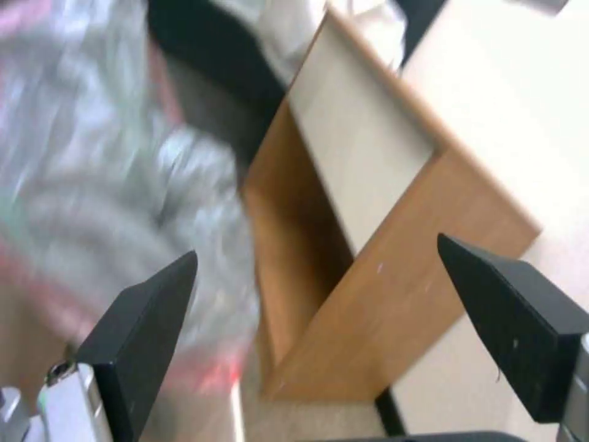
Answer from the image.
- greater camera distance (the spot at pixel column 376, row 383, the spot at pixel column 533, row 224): spot at pixel column 376, row 383
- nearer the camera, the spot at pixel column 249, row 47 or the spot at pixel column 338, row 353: spot at pixel column 338, row 353
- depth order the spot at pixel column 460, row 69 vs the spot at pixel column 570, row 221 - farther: spot at pixel column 460, row 69
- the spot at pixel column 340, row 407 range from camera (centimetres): 64.3
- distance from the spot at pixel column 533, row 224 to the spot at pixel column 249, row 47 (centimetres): 59.4
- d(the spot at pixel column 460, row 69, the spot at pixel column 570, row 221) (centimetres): 34.8
